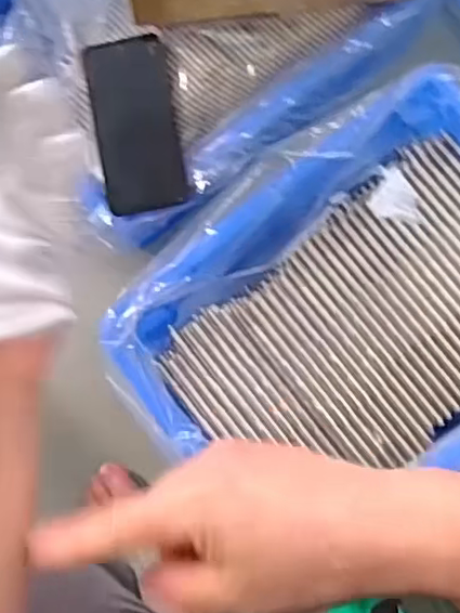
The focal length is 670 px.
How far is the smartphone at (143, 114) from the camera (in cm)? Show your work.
Edge pixels: (122, 38), (152, 212)
Real size parallel to the image plane ~ 16.6 cm
Size in pixels = sqrt((152 - 122)**2 + (212 - 38)**2) = 177 px
Distance = focal length * real size / size in pixels = 670 * 16.6 / 177 = 62.8 cm
